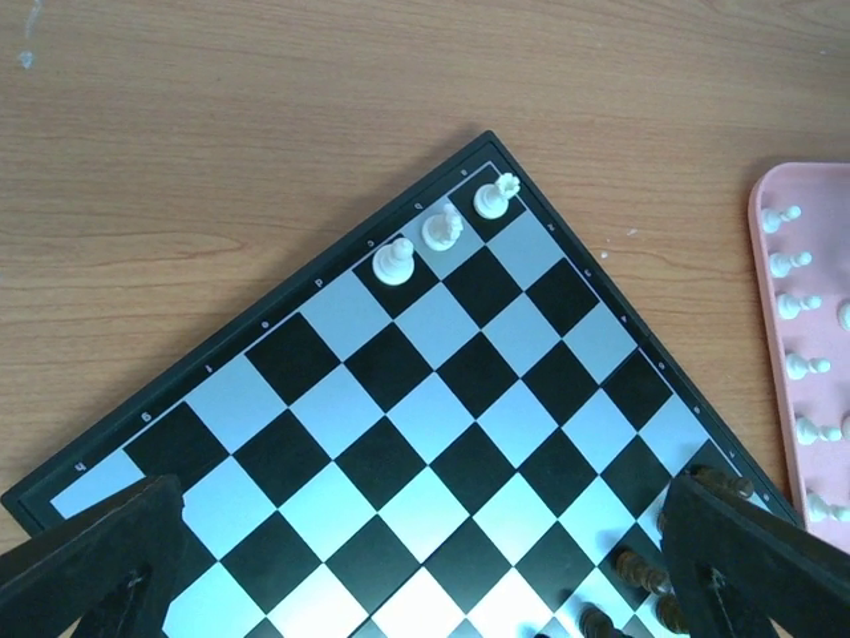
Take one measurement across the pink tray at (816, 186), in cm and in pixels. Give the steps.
Actual size: about 21.3 cm
Edges: (799, 164), (799, 511)
Apparent size = 511 - 164 = 347 px
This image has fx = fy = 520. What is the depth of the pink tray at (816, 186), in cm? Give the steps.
Depth = focal length * actual size / apparent size = 520 * 21.3 / 347 = 31.9 cm
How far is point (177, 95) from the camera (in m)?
0.259
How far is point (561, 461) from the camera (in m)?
0.260
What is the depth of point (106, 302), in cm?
24.0
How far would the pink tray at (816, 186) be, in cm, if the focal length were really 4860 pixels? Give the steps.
Depth = focal length * actual size / apparent size = 4860 * 21.3 / 347 = 298.3 cm
